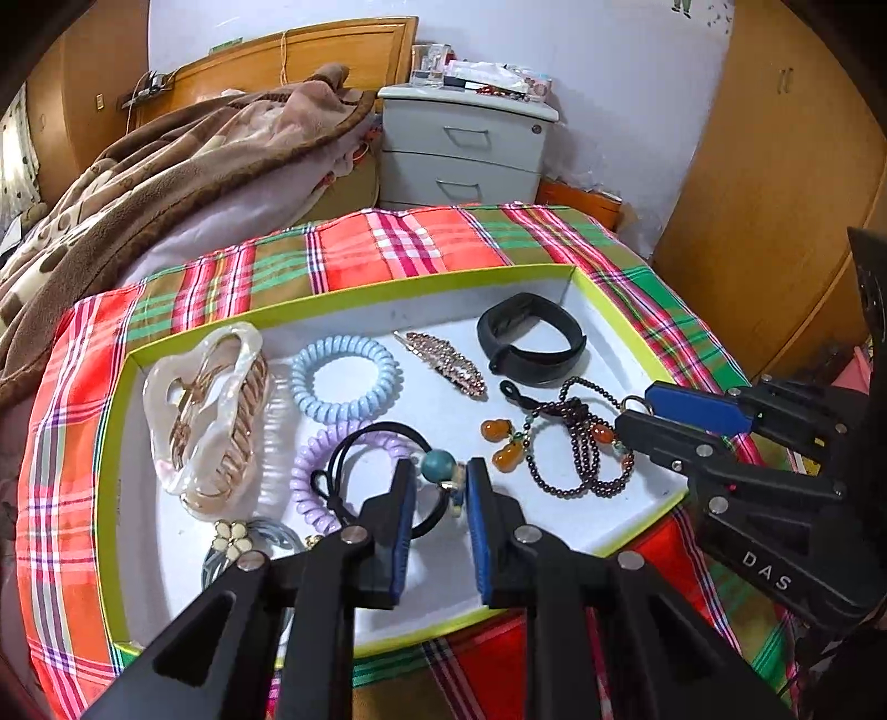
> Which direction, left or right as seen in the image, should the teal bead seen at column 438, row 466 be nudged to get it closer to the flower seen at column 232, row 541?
Left.
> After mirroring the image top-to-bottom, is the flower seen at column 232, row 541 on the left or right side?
Left.
